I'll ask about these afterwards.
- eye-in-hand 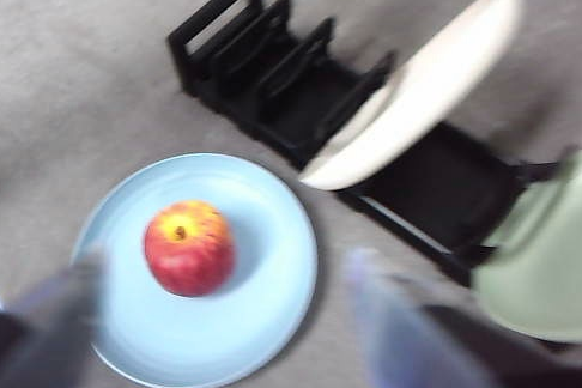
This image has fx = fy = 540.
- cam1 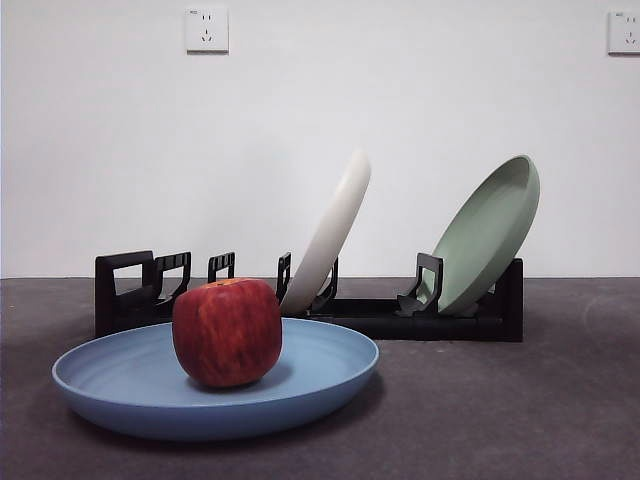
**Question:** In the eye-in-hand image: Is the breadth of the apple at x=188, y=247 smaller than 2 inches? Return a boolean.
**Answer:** False

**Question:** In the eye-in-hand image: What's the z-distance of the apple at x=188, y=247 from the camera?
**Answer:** It's 15.5 inches away.

